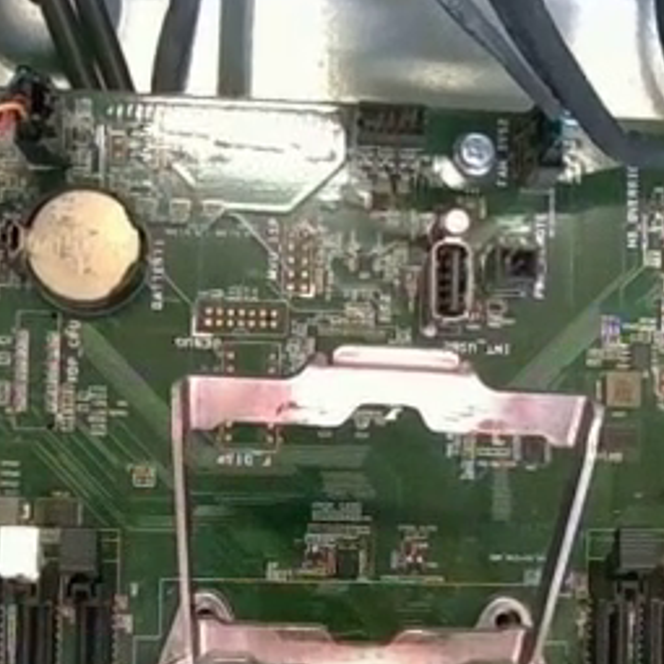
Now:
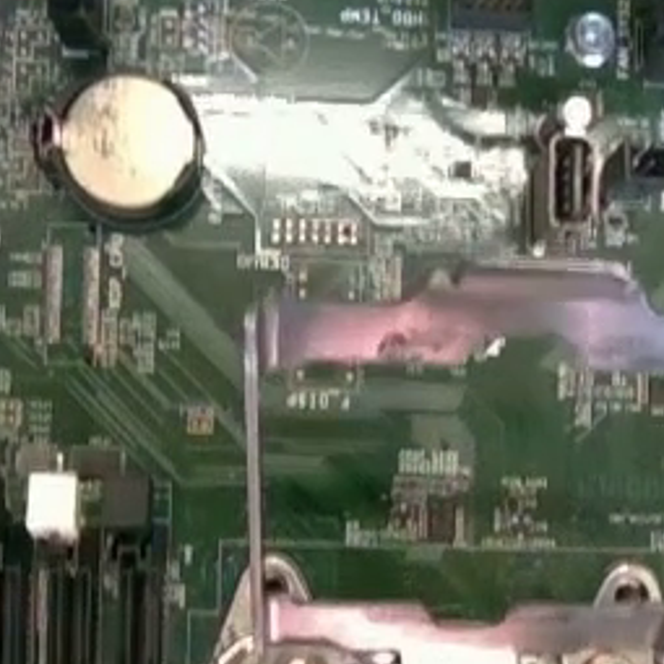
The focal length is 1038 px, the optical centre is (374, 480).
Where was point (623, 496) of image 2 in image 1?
[501, 538]
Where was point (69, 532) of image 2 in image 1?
[32, 574]
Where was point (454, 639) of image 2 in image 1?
[353, 657]
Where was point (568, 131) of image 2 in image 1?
[449, 238]
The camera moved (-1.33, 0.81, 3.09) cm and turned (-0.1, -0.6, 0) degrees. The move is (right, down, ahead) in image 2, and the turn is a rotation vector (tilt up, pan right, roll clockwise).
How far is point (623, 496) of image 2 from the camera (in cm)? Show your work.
Match in image 1: (501, 538)
Lens distortion: small
Corrected for the turn = (501, 538) rotated by (0.1, 0.6, 0) degrees = (512, 536)
Shift in x = 512 − 623 = -111 px
Pixels from centre = 512 − 374 = 138 px
Depth = (focal length × move right − pixels from centre × move ahead) ÷ shift = (1038 × (-1.33) − 138 × 3.09) ÷ (-111) = (-1380.54 − 426.42) ÷ (-111) = -1806.96 ÷ (-111) = 16.3 cm
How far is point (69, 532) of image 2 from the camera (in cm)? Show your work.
Match in image 1: (32, 574)
Lens distortion: small
Corrected for the turn = (32, 574) rotated by (0.1, 0.6, 0) degrees = (44, 572)
Shift in y = 572 − 532 = 40 px
Pixels from centre = 572 − 480 = 92 px
Depth = (focal length × move down − pixels from centre × move ahead) ÷ shift = (1038 × 0.81 − 92 × 3.09) ÷ 40 = (840.78 − 284.28) ÷ 40 = 556.5 ÷ 40 = 13.9 cm
